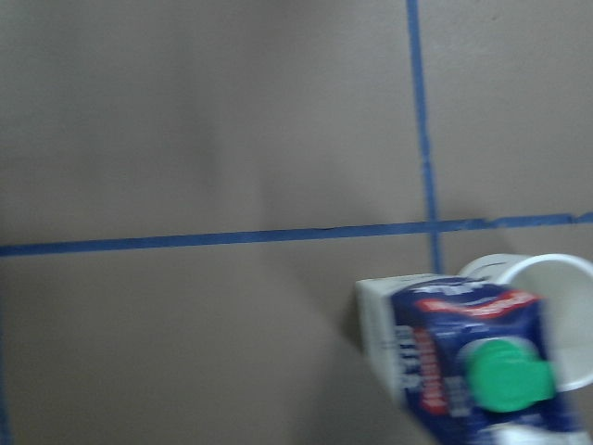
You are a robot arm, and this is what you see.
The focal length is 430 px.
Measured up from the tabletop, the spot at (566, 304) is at 2 in.
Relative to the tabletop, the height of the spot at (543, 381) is 7 in.
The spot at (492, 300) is 6 in above the tabletop.
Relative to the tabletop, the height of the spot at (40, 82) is 0 in.
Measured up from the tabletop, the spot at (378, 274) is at 0 in.
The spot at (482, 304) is 6 in above the tabletop.
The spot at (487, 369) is 7 in above the tabletop.
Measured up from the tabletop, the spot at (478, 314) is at 6 in.
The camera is 15 in above the tabletop.
